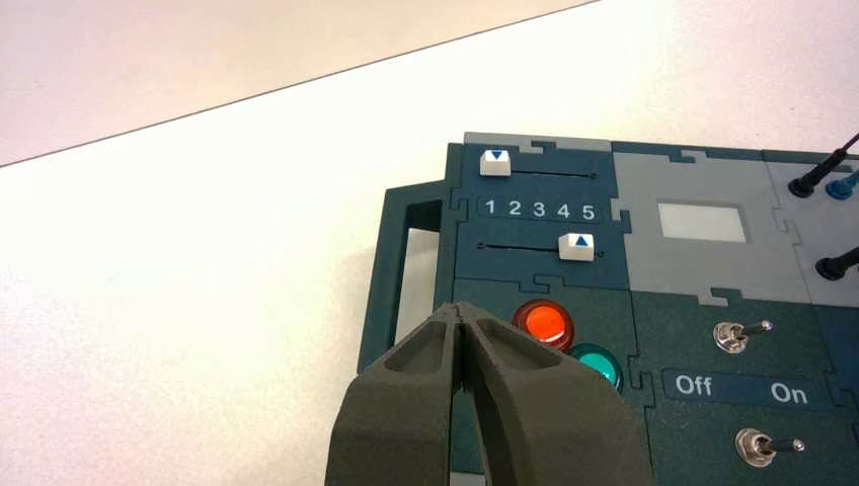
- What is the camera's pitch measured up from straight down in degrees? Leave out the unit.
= 26
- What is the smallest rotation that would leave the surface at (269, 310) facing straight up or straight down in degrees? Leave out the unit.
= 0
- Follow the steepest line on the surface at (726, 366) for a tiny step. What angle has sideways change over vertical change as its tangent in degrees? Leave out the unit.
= 88
